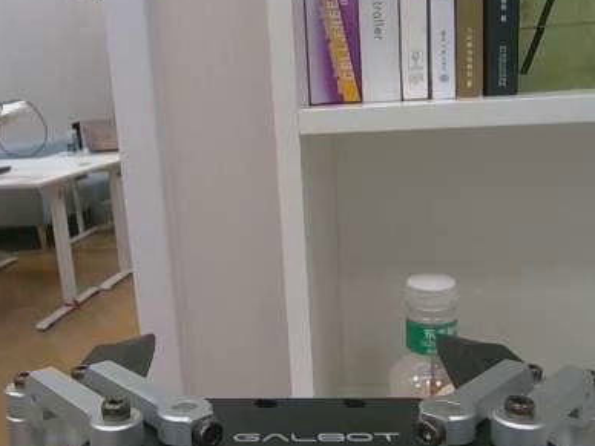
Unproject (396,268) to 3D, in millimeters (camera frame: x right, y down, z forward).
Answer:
(113, 53, 701)

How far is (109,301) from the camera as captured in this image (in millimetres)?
3227

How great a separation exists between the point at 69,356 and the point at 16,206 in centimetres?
199.6

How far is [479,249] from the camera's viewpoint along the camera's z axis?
68.2cm

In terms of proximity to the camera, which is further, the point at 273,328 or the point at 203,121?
the point at 273,328

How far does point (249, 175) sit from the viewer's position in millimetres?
710

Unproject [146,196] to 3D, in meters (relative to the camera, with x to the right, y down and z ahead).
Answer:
(-0.185, -0.032, 0.728)

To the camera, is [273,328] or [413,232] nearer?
[413,232]

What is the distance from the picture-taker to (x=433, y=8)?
0.456 meters

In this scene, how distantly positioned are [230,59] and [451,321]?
38.5 cm

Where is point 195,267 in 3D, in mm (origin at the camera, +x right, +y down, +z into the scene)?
(-128, 56, 752)

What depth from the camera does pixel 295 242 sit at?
1.506 ft

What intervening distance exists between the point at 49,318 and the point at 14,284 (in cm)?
75.6

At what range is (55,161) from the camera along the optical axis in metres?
3.612

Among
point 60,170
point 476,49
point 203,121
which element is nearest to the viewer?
point 476,49

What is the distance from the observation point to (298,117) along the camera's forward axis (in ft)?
1.442

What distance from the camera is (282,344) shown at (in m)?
0.755

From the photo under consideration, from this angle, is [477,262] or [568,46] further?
[477,262]

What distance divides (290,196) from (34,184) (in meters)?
2.731

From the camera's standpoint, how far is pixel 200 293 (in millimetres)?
759

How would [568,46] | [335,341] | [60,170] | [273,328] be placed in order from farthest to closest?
[60,170] > [273,328] > [335,341] > [568,46]

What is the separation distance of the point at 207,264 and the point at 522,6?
1.475ft

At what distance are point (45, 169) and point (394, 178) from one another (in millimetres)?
2995
